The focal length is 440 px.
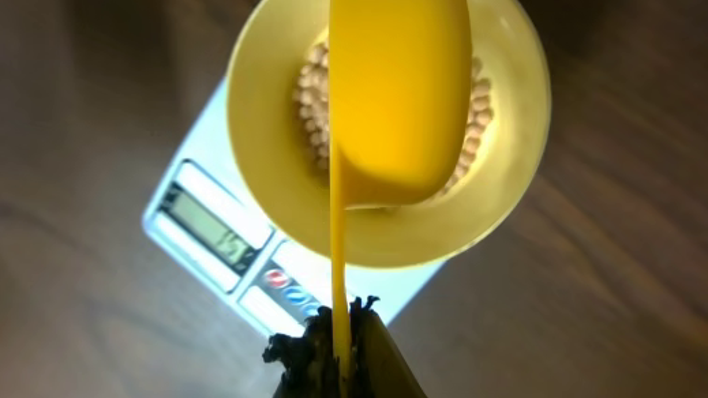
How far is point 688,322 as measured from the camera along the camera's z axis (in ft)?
0.761

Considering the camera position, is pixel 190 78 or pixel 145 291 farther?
pixel 145 291

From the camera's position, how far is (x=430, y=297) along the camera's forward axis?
10.06 inches

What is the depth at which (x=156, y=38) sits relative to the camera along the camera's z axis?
0.259m

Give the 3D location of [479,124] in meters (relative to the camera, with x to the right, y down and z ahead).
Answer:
(0.053, -0.032, 0.190)

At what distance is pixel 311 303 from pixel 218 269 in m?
0.060

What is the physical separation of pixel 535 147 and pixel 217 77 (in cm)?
18.4

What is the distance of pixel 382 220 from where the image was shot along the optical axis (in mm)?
203

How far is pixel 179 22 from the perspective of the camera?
255mm

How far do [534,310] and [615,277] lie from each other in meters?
0.044

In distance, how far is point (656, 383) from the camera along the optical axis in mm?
240

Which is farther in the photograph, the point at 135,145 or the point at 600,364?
the point at 135,145

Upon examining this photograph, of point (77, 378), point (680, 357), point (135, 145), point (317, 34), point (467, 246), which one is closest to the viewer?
point (467, 246)

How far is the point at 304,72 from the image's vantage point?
0.196 m

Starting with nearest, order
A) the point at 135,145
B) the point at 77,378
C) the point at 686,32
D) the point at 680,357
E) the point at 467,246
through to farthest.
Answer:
the point at 467,246
the point at 686,32
the point at 680,357
the point at 135,145
the point at 77,378

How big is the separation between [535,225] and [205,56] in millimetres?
208

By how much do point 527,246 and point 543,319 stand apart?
0.138 feet

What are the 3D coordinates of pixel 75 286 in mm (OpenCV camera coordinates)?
(-198, 63, 304)

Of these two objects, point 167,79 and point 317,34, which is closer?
point 317,34

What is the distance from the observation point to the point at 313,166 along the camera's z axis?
8.20 inches

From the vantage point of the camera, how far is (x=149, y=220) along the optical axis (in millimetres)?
266

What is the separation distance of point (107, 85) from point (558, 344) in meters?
0.309

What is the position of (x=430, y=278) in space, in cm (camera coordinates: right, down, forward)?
(4.3, 4.5, 25.3)
